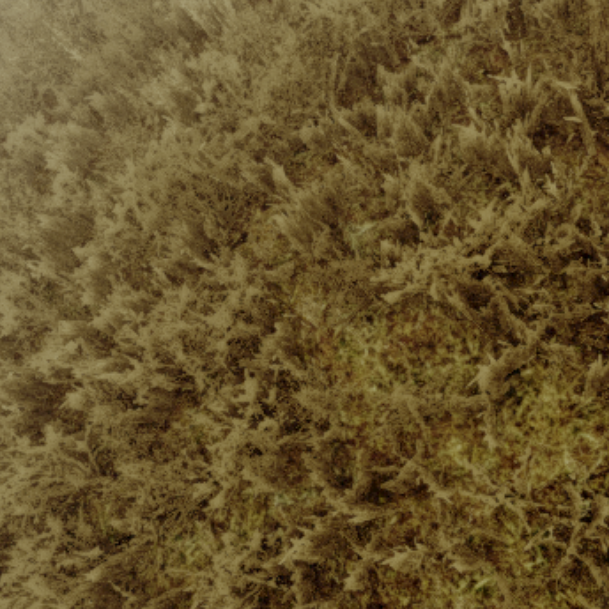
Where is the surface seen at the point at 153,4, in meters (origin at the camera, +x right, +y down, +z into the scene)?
(-1.14, -2.26, 4.29)

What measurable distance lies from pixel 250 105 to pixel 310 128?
1.71 ft

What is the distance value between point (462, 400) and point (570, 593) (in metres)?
0.91

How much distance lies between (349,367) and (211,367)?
0.81 meters

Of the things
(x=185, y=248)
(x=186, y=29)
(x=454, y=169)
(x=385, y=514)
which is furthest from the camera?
(x=186, y=29)

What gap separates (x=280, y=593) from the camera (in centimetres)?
290

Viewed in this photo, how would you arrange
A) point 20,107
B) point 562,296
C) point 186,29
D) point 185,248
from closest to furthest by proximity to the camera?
1. point 562,296
2. point 185,248
3. point 186,29
4. point 20,107

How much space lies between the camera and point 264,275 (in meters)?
3.42

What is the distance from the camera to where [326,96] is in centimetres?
363

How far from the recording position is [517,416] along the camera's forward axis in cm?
271

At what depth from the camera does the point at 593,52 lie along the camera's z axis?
2.80 m

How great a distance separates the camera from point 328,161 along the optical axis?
3.66 m

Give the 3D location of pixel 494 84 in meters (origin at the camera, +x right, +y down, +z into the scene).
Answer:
(1.12, -1.30, 3.34)

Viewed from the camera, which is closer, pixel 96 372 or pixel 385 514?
pixel 385 514

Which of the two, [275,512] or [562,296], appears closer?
[562,296]

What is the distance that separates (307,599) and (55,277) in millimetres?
2734

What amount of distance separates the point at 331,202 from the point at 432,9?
1.40 meters

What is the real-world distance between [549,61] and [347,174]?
1308mm

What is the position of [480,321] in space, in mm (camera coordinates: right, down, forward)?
(910, 87, 2912)

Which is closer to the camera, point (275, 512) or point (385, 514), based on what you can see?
point (385, 514)

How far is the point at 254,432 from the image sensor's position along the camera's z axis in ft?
8.60

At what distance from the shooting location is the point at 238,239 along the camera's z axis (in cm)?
376

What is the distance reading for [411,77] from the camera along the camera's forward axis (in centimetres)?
346
